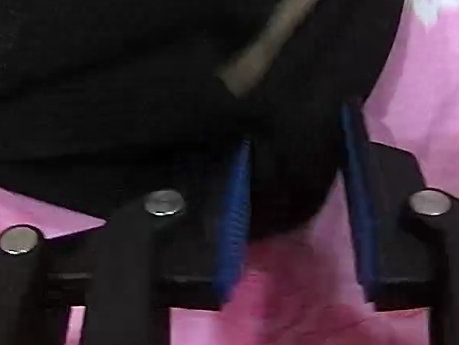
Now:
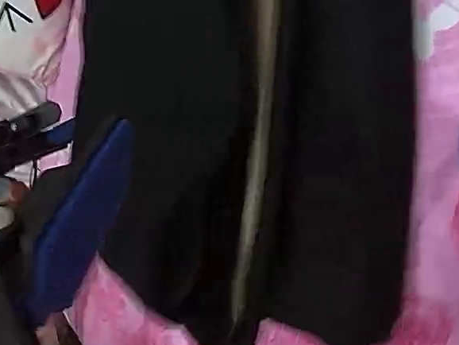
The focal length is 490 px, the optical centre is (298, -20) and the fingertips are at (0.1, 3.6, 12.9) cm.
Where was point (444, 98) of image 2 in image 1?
[446, 53]
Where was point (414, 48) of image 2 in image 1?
[414, 17]
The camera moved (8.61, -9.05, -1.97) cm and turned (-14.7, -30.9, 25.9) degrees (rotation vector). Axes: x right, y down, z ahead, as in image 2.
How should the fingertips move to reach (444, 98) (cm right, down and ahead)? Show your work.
Same point in image 1: (446, 53)
Lens distortion: large, but it mostly cancels out here
Without the rotation = (446, 53) rotated by (14.7, 30.9, -25.9) degrees = (827, -253)
Parallax in x = 827 − 444 = 383 px
Pixels from centre = 827 − 298 = 529 px
Depth = (focal length × move right − pixels from centre × move ahead) / parallax = (490 × 8.61 − 529 × (-1.97)) / 383 = (4218.9 − (-1042.13)) / 383 = 5261.03 / 383 = 13.7 cm
Right of the camera ≈ 4.3 cm
Down from the camera ≈ 3.5 cm
Offset = (right, down, depth) − fingertips = (4.3, 3.5, 13.7) − (0.1, 3.6, 12.9) = (4.2, -0.1, 0.8) cm
Is that point where the fingertips would close? maybe
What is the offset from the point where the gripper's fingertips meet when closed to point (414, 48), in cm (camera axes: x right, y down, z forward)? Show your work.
Same point in image 1: (414, 17)
Lens distortion: small
Without the rotation = (414, 17) rotated by (14.7, 30.9, -25.9) degrees = (748, -272)
Parallax in x = 748 − 414 = 334 px
Pixels from centre = 748 − 298 = 450 px
Depth = (focal length × move right − pixels from centre × move ahead) / parallax = (490 × 8.61 − 450 × (-1.97)) / 334 = (4218.9 − (-886.5)) / 334 = 5105.4 / 334 = 15.3 cm
Right of the camera = (x − centre x) × depth / focal length = (414 − 298) × 15.3 / 490 = 3.6 cm
Down from the camera = (y − centre y) × depth / focal length = (48 − (-20)) × 15.3 / 490 = 2.1 cm
Offset = (right, down, depth) − fingertips = (3.6, 2.1, 15.3) − (0.1, 3.6, 12.9) = (3.5, -1.5, 2.4) cm
Is that point where the fingertips would close? no
